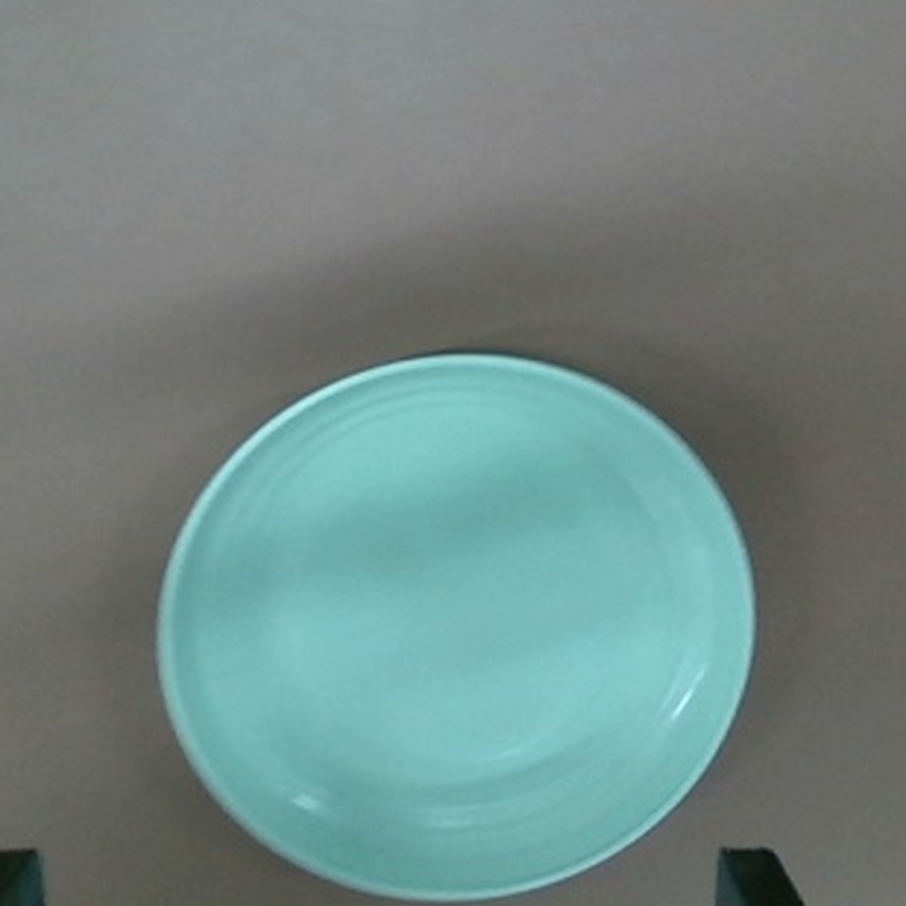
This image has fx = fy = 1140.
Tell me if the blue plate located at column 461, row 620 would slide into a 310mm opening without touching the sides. Yes.
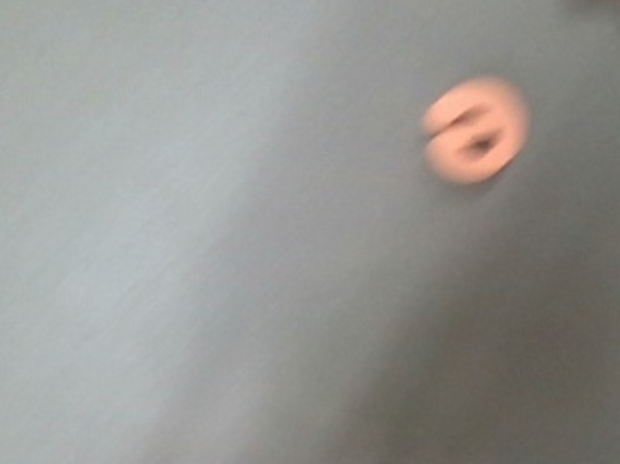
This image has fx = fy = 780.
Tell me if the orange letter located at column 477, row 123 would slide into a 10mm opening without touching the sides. No.
